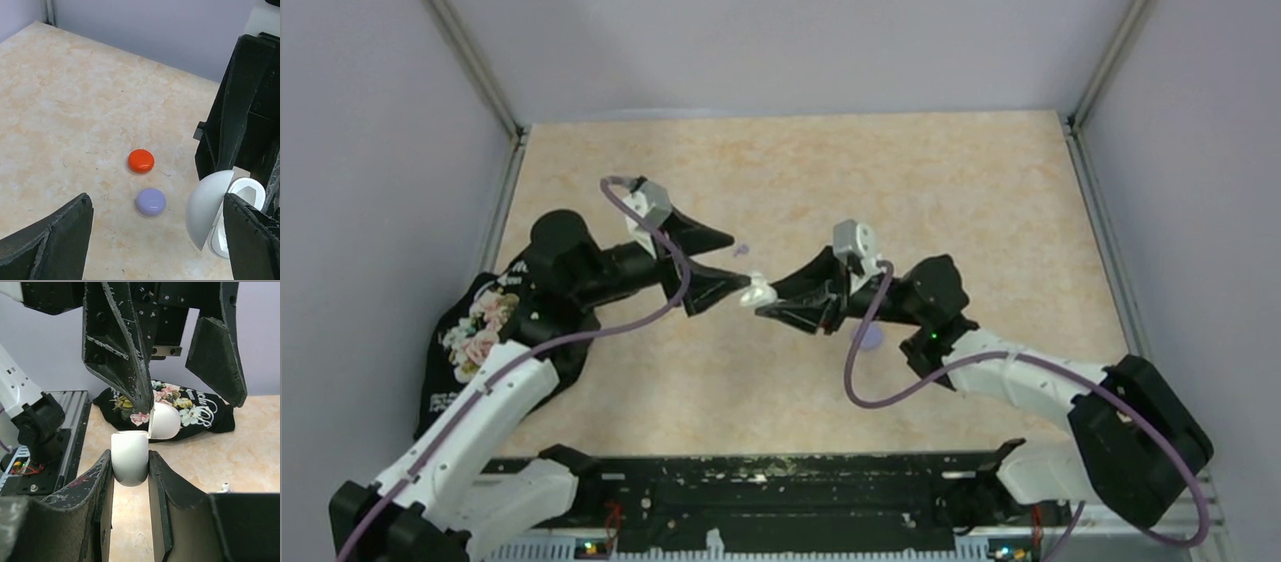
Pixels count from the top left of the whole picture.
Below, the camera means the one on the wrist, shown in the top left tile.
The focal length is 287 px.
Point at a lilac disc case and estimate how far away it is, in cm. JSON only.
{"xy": [151, 202], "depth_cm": 47.1}
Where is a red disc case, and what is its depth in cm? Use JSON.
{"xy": [142, 162], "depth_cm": 52.2}
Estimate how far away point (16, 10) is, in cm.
73.3
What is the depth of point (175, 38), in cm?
76.7
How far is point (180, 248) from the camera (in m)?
0.450
